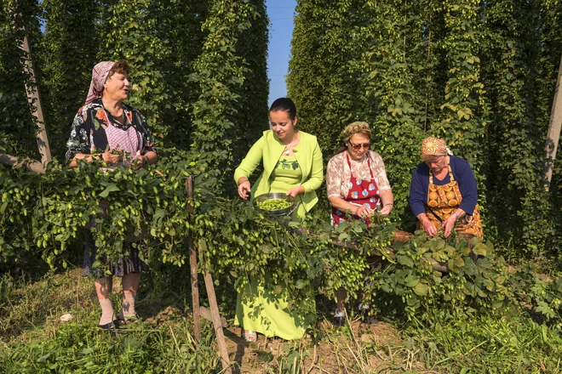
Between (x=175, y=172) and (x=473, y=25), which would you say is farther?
(x=473, y=25)

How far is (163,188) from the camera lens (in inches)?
92.2

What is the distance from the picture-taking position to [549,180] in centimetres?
641

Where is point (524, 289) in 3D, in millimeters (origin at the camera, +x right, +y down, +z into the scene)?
(2155, 909, 3363)

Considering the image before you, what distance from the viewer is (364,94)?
6.72 metres

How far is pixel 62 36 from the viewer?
8680 mm

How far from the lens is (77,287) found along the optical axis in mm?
4320

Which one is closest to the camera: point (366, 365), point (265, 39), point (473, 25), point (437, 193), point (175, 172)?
point (175, 172)

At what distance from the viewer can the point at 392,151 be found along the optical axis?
17.9 ft

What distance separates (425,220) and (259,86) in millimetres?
9364

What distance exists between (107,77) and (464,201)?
313 centimetres

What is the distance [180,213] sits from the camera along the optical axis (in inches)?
94.4

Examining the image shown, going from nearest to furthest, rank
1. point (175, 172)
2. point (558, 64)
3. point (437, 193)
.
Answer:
1. point (175, 172)
2. point (437, 193)
3. point (558, 64)

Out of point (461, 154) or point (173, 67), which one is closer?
point (461, 154)

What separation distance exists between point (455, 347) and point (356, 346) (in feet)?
2.57

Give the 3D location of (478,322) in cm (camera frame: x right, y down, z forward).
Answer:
(167, 115, 321)

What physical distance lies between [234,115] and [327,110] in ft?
13.1

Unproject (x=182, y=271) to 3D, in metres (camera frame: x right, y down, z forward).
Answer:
(-1.13, 0.97, 4.36)

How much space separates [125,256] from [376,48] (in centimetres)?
485

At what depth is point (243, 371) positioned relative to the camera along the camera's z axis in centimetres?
289

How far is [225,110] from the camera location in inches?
267

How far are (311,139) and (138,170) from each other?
145 centimetres

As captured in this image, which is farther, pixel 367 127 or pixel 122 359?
pixel 367 127
